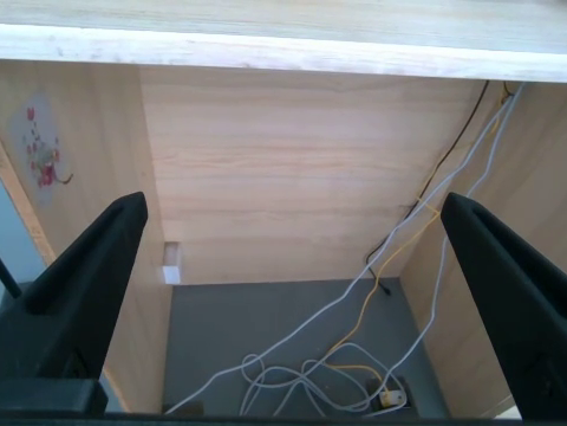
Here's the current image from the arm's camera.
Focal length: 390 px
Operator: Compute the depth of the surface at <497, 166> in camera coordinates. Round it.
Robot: 85 centimetres
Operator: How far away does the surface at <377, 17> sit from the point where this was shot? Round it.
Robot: 25 centimetres
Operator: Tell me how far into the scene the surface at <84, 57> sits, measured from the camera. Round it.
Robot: 20 centimetres
